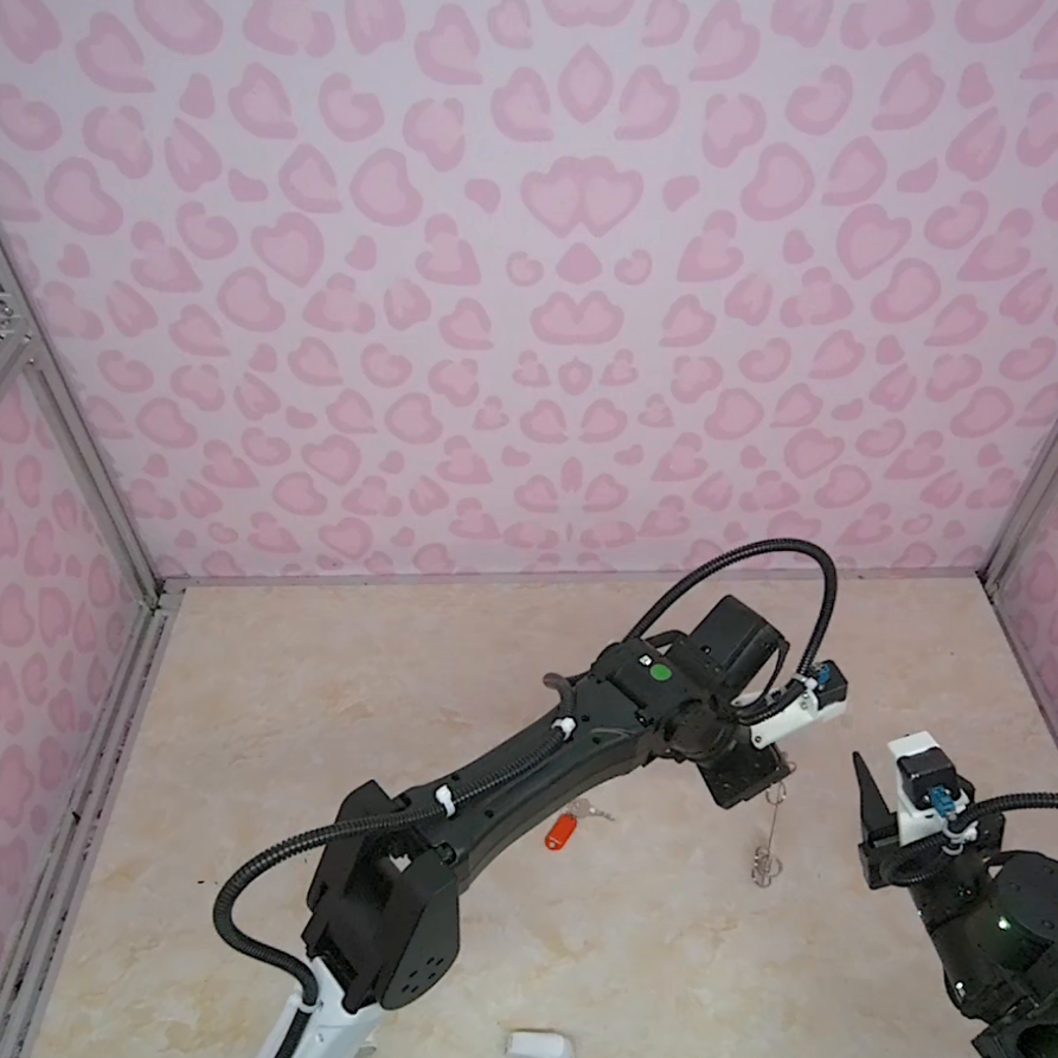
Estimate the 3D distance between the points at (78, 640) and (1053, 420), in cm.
122.3
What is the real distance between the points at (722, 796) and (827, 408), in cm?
54.9
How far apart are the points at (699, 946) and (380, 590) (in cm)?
63.1
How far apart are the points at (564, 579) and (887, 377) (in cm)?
46.7
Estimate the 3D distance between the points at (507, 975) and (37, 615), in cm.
66.9
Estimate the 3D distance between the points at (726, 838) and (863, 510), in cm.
49.9
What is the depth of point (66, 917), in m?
0.946
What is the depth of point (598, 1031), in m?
0.854
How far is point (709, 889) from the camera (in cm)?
94.5
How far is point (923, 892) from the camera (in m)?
0.640
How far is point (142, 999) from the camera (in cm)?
86.9
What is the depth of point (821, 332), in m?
0.986
